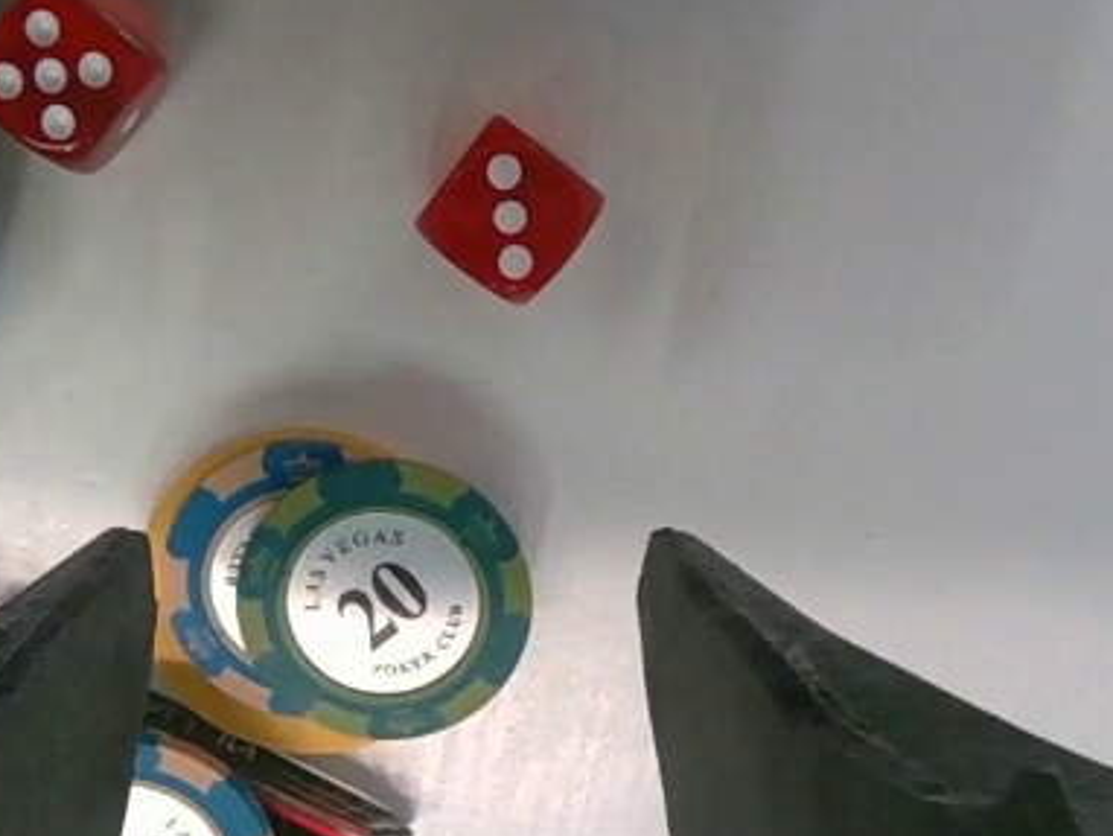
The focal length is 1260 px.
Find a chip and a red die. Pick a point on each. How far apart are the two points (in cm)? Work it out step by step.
Chip: pixel (386, 595), depth ≈ 16.9 cm
Red die: pixel (505, 219), depth ≈ 15.0 cm
Gap across the image ≈ 5.0 cm
Depth gap = 16.9 - 15.0 = 1.9 cm
Distance = sqrt(gap across the image^2 + depth gap^2) = sqrt(5.0^2 + 1.9^2) = 5.3 cm
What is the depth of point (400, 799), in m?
0.187
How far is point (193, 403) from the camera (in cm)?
17.4
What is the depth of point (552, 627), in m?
0.180
